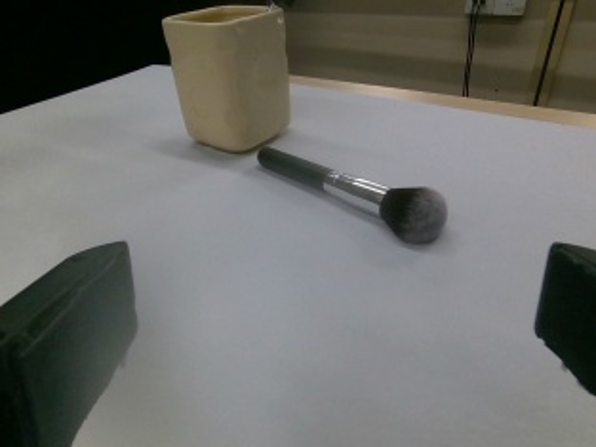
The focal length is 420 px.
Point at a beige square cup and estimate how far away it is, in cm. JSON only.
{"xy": [225, 40], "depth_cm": 30.9}
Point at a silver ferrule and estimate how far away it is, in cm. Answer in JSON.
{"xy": [349, 187], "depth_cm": 28.0}
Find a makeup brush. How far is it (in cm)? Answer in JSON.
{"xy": [410, 208], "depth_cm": 24.2}
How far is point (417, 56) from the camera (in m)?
1.447
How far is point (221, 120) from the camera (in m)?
0.348
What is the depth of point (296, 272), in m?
0.235
